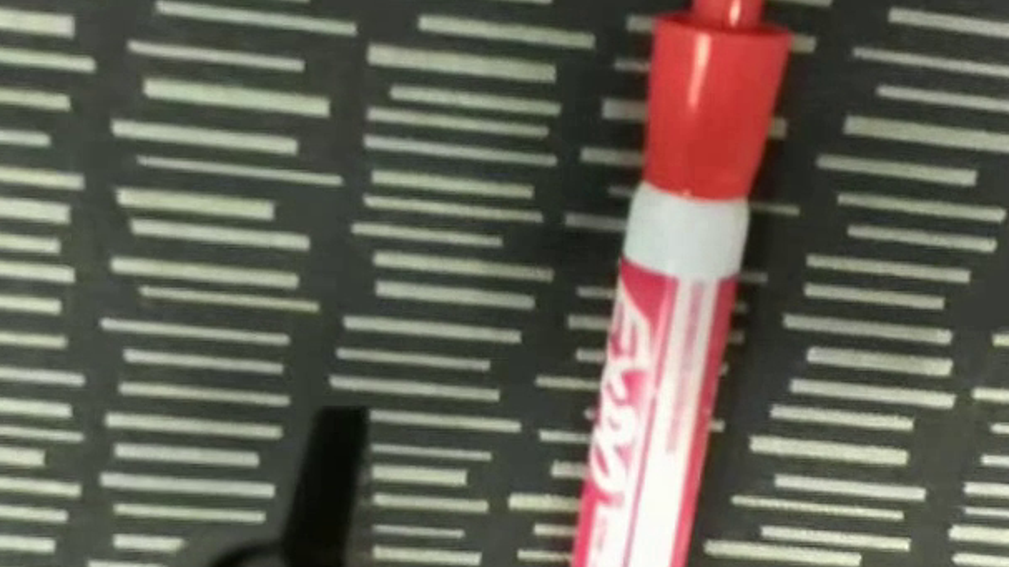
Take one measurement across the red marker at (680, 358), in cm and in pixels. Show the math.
Actual size ~ 1.8 cm
Edge pixels: (607, 345), (723, 367)
Size in pixels = sqrt((723 - 607)**2 + (367 - 345)**2) = 118 px
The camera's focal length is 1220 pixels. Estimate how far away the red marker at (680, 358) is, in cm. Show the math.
Depth = focal length * actual size / size in pixels = 1220 * 1.8 / 118 = 18.6 cm
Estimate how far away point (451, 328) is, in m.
0.20
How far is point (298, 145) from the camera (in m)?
0.18
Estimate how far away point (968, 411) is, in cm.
20.5
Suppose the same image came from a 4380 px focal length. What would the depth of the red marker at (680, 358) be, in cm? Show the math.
Depth = focal length * actual size / size in pixels = 4380 * 1.8 / 118 = 66.8 cm
